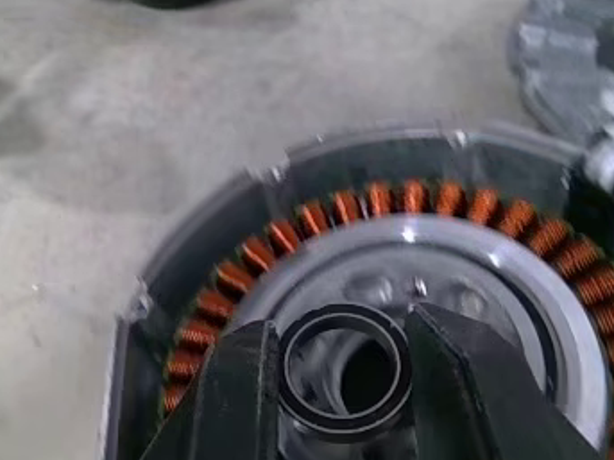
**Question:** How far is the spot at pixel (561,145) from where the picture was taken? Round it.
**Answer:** I'd say 0.13 m.

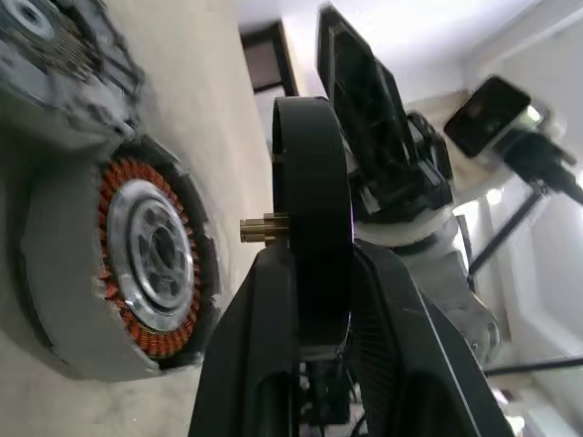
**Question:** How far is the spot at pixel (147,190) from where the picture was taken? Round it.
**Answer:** I'd say 0.15 m.

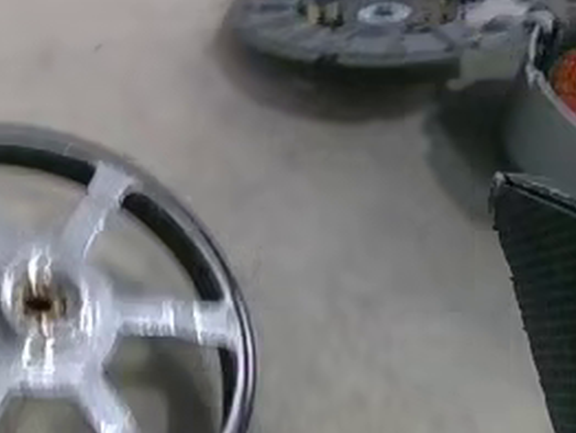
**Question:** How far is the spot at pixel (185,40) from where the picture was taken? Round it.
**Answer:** I'd say 0.26 m.

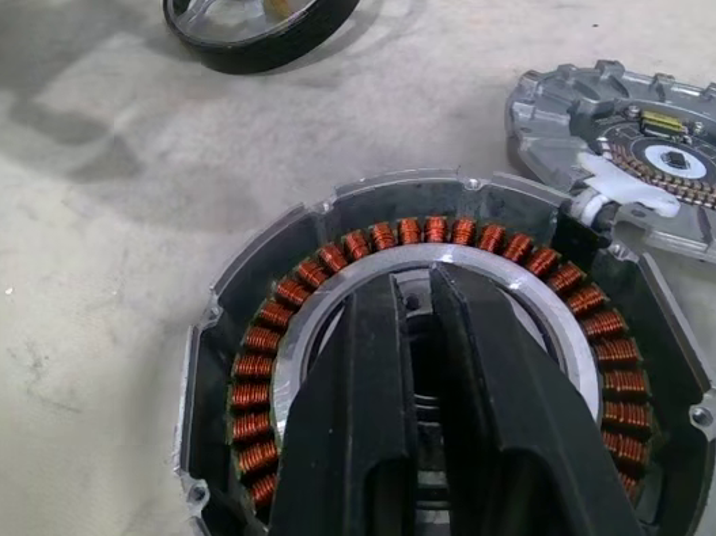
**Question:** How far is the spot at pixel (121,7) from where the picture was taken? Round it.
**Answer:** I'd say 0.25 m.

